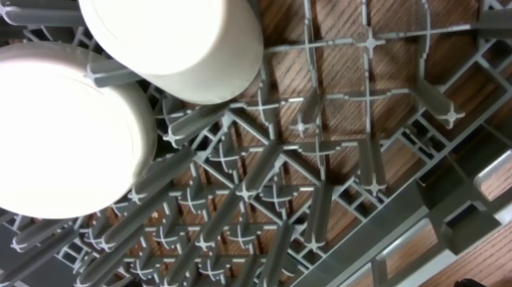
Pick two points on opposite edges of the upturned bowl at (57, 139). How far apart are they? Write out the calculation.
Real size ≈ 11.0 cm
Opposite edges: (70, 45), (70, 217)
Size in pixels = 217 − 45 = 172 px
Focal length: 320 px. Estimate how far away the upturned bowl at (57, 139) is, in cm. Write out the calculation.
Distance = focal length × real size ÷ size in pixels = 320 × 11.0 ÷ 172 = 20.5 cm
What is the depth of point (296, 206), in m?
0.28
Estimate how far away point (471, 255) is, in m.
0.29
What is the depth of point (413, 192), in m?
0.24
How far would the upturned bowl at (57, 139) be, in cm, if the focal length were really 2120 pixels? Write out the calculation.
Distance = focal length × real size ÷ size in pixels = 2120 × 11.0 ÷ 172 = 135.6 cm
